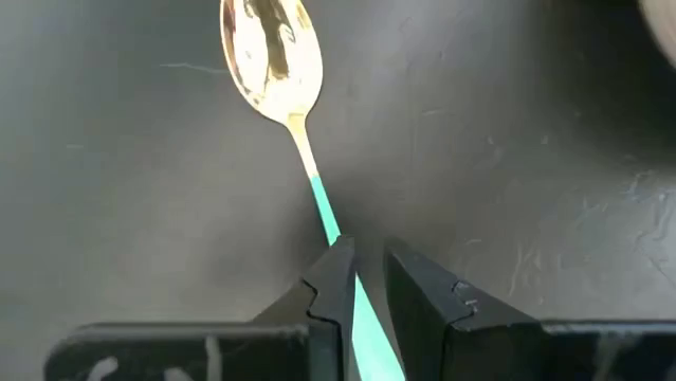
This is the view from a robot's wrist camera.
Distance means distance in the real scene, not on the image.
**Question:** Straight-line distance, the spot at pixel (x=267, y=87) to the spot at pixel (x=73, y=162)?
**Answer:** 101 millimeters.

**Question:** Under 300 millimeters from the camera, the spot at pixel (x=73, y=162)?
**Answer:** Yes.

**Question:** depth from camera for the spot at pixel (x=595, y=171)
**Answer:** 175 millimeters.

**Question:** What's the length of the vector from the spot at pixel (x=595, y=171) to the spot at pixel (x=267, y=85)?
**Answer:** 173 millimeters.

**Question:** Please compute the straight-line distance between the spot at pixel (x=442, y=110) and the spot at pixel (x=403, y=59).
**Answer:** 33 millimeters.

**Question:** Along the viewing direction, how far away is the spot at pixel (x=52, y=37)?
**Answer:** 170 millimeters.

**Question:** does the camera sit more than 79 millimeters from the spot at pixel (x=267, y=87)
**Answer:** Yes.

